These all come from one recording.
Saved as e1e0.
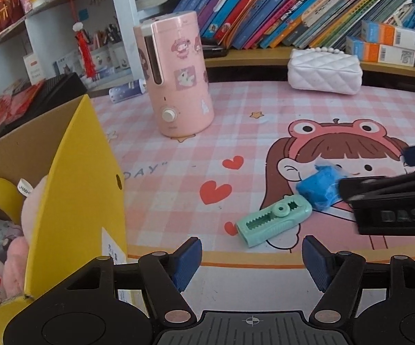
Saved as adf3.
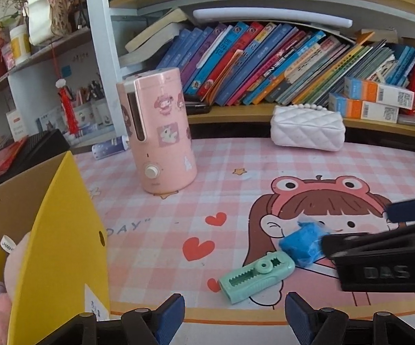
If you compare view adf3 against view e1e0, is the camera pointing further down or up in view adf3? up
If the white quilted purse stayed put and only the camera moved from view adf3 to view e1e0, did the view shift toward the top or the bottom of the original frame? the bottom
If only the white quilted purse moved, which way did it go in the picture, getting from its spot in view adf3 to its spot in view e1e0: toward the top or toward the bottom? toward the top
